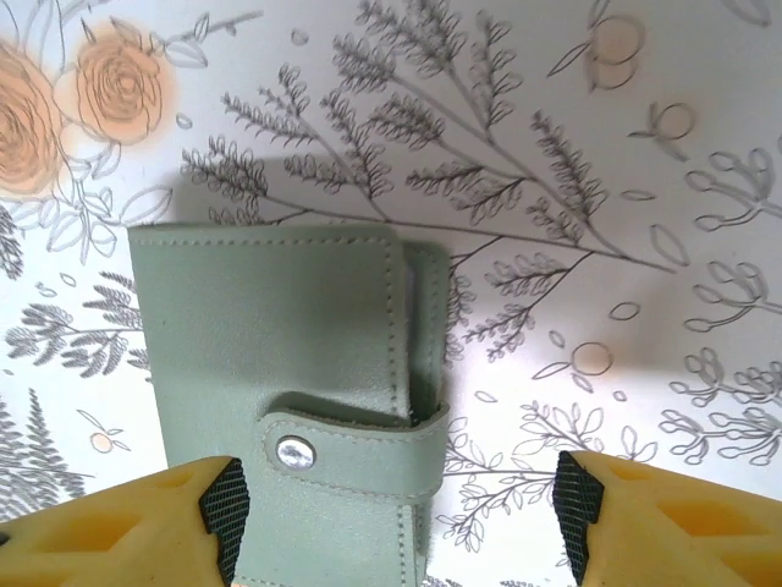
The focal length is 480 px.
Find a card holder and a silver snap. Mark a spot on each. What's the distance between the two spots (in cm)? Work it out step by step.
Card holder: pixel (295, 339), depth ≈ 11.0 cm
Silver snap: pixel (295, 451), depth ≈ 11.5 cm
Difference in the image plane ≈ 2.8 cm
Depth difference = 11.5 - 11.0 = 0.5 cm
Distance = sqrt(difference in the image plane^2 + depth difference^2) = sqrt(2.8^2 + 0.5^2) = 2.8 cm
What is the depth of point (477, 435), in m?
0.128
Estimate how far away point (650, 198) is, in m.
0.102
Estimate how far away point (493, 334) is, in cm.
11.9
